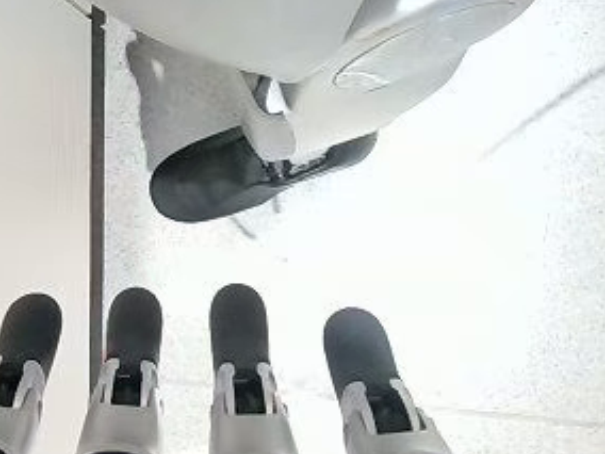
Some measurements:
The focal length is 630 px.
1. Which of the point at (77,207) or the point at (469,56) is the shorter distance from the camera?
the point at (77,207)
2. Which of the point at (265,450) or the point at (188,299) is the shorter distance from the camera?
the point at (265,450)
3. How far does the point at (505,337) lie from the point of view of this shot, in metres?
0.543 meters
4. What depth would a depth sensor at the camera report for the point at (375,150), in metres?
0.530 meters
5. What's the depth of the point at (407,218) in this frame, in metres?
0.536 meters
